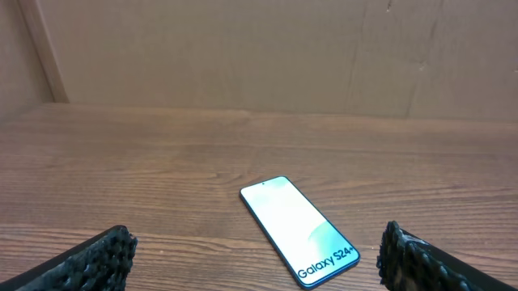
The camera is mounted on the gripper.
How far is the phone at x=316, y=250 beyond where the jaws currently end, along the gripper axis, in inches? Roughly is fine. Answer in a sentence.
The axial distance from the jaws to the phone at x=316, y=250 is 5 inches.
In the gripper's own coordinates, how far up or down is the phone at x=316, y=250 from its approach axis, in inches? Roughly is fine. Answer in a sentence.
The TCP, moving up or down in the gripper frame to center on the phone at x=316, y=250, needs to go 6 inches down.
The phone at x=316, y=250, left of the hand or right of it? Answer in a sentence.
The side of the gripper that the phone at x=316, y=250 is on is the right.
